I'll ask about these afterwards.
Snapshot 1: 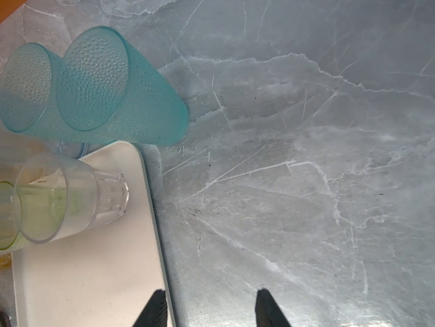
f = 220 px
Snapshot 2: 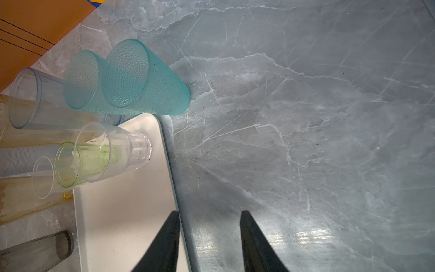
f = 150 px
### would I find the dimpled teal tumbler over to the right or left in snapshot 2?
left

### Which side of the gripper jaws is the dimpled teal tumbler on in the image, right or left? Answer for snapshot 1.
left

